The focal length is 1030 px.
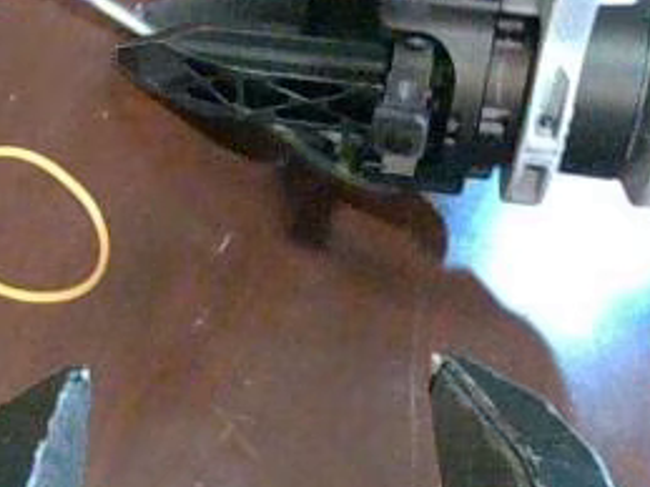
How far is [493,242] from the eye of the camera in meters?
0.32

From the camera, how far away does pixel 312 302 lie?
0.28 meters

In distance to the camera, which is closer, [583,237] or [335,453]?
[335,453]

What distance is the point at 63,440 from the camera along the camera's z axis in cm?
9.7

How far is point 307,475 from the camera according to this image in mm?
252

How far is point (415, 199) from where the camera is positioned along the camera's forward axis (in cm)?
31.1

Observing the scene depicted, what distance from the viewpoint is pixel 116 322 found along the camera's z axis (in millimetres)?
248

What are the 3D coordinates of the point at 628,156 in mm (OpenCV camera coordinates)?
(75, -22, 273)

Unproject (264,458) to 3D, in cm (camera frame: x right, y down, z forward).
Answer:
(-1.5, 5.2, 24.9)

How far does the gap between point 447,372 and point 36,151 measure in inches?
7.02

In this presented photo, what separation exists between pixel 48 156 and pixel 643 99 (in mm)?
148

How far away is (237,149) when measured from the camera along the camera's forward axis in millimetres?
289

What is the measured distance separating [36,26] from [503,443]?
0.734ft

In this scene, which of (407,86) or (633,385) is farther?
(633,385)

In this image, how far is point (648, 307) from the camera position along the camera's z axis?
329 millimetres

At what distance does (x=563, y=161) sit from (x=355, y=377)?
0.08m

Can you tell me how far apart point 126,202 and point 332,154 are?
0.06 meters

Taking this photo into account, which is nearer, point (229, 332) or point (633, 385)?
point (229, 332)

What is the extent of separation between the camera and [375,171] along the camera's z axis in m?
0.27

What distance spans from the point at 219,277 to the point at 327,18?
0.08 m

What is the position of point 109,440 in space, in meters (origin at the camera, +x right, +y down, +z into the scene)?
(-0.050, 0.046, 0.233)
